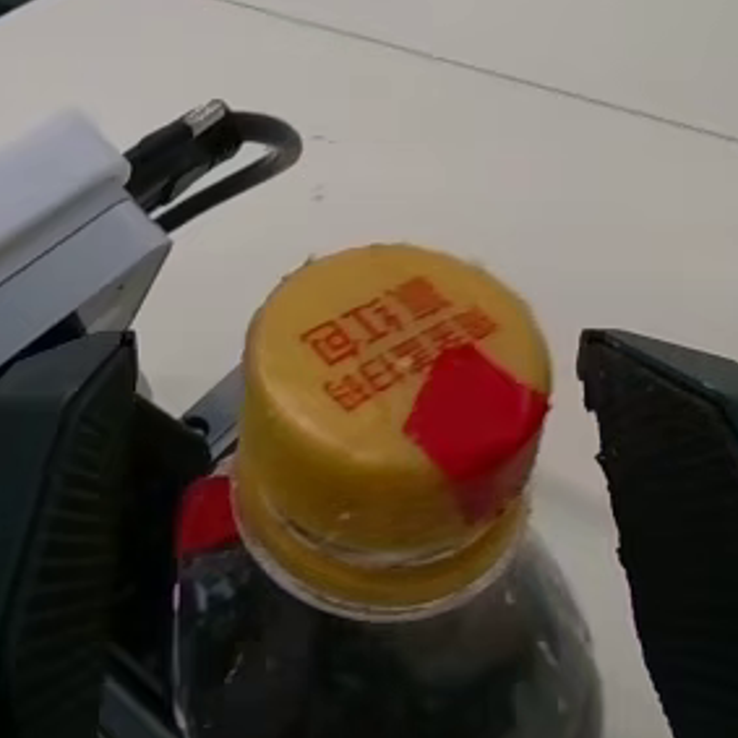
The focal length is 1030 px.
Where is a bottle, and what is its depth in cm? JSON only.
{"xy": [389, 694], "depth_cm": 10.3}
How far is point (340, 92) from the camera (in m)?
0.478
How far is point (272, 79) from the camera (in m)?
0.509
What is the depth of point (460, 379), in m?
0.085
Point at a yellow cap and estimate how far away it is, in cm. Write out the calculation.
Location: (397, 369)
Endpoints: (376, 602), (408, 246)
Span in pixels = sqrt((408 - 376)^2 + (602 - 246)^2) = 357 px
True span ≈ 3.2 cm
Distance from the camera = focal length * true span / span in pixels = 1030 * 3.2 / 357 = 9.2 cm
